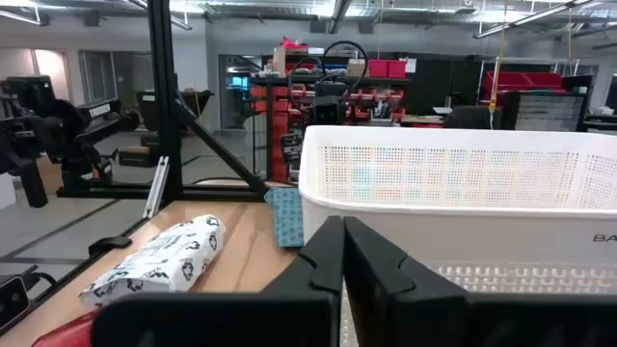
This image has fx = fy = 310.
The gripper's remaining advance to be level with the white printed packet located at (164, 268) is 0.212m.
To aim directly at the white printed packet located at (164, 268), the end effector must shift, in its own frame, down.
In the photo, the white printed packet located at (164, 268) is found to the left of the gripper.
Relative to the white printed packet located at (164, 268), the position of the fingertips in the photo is higher.
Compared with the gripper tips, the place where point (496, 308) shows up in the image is lower.
